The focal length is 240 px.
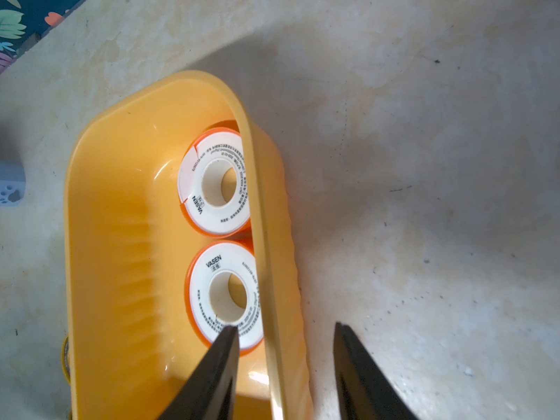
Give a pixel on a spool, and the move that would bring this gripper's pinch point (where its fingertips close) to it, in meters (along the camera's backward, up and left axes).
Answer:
(226, 291), offset (-0.078, -0.007, 0.038)

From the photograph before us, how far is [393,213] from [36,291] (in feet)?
1.470

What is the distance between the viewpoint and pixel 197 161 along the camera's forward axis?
17.0 centimetres

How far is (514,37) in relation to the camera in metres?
0.122

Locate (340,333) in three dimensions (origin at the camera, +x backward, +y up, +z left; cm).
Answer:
(-9.3, -4.5, -2.4)

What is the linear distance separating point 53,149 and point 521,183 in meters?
0.469

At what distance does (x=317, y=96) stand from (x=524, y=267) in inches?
5.73

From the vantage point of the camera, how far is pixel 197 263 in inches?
6.59

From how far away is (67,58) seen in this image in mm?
297

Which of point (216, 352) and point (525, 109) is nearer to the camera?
point (216, 352)

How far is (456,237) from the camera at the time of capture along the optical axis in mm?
131

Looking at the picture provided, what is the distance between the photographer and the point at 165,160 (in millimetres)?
207

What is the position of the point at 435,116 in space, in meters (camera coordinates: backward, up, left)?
(-0.135, 0.050, -0.089)

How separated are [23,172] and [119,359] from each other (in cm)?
33.8

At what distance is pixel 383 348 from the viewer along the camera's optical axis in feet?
0.475

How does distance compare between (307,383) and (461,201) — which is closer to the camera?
(461,201)

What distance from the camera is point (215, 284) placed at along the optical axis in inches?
6.54

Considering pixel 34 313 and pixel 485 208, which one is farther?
pixel 34 313
